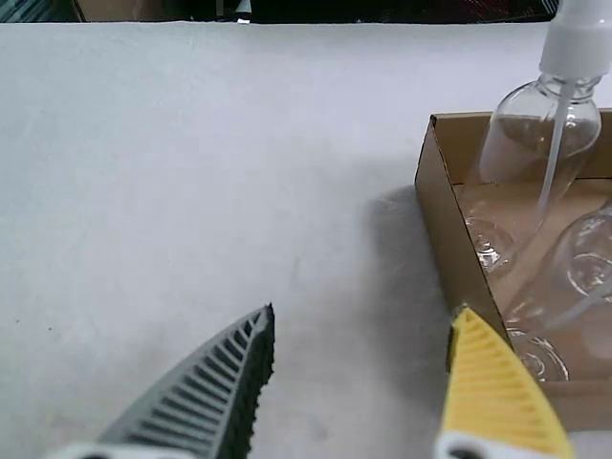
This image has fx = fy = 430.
(1) Less than 6 inches from the camera: is that where the point at (207, 295) is?
A. No
B. Yes
Solution: A.
(2) Tell me which of the point at (587, 47) and the point at (376, 380) is more distant from the lens.
A. the point at (376, 380)
B. the point at (587, 47)
Solution: A.
(3) Is the point at (467, 278) at a shallower depth than the point at (300, 67)?
A. Yes
B. No
Solution: A.
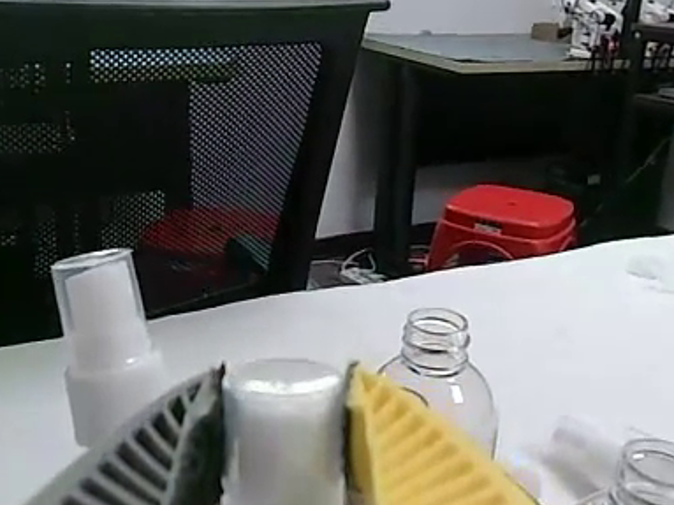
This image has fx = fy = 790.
(4) Less than 4.1 inches from the camera: is that where the point at (435, 343) is?
A. Yes
B. No
Solution: B.
(5) Tell me which of the point at (55, 460) and the point at (666, 196) is more distant from the lens.
A. the point at (666, 196)
B. the point at (55, 460)
Solution: A.
(6) Is the point at (514, 134) at a shallower depth than the point at (410, 289)?
A. No
B. Yes
Solution: A.
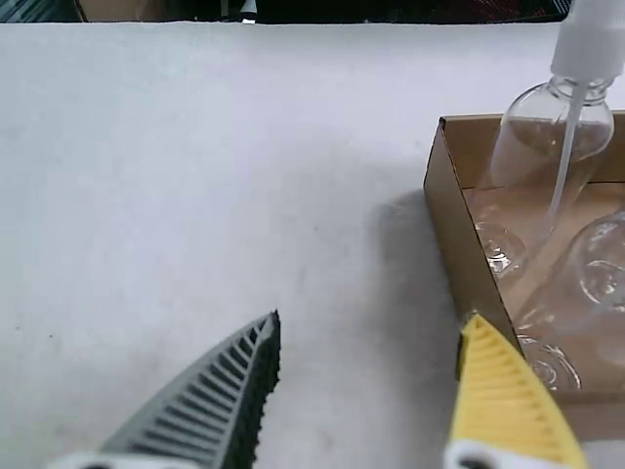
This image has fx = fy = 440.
(7) Less than 3.5 inches from the camera: is that where the point at (413, 376) is?
A. No
B. Yes
Solution: A.
(8) Tell me which of the point at (355, 179) and the point at (535, 110) is more distant from the lens.
A. the point at (355, 179)
B. the point at (535, 110)
Solution: A.
(9) Is the point at (353, 36) at a shallower depth than the point at (487, 209)?
A. No
B. Yes
Solution: A.
